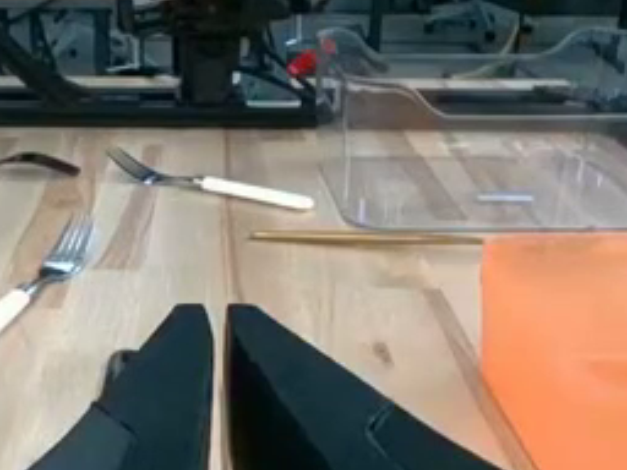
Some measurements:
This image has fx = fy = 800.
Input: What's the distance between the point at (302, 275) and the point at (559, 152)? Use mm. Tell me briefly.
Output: roughly 241 mm
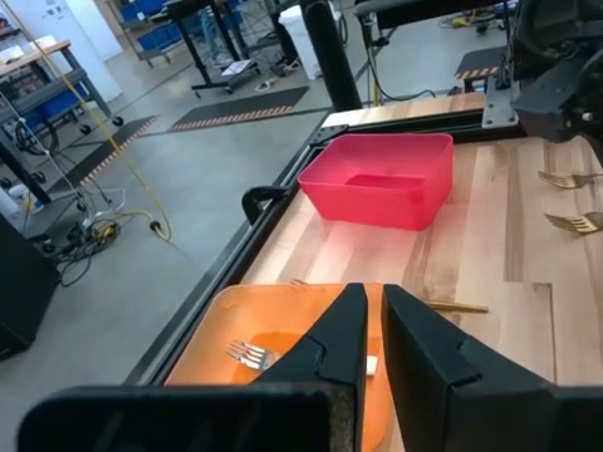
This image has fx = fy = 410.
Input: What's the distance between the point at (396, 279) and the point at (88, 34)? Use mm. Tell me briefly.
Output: roughly 6133 mm
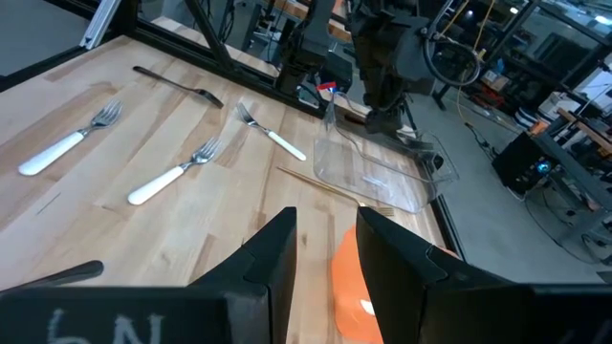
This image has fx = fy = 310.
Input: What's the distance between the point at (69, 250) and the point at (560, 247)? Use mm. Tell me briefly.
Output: roughly 3635 mm
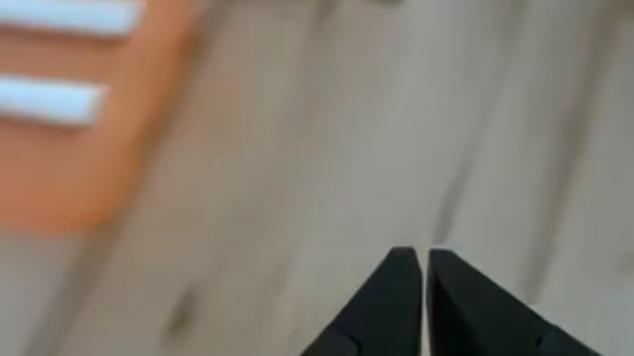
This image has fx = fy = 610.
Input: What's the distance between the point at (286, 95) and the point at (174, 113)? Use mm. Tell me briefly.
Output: roughly 47 mm
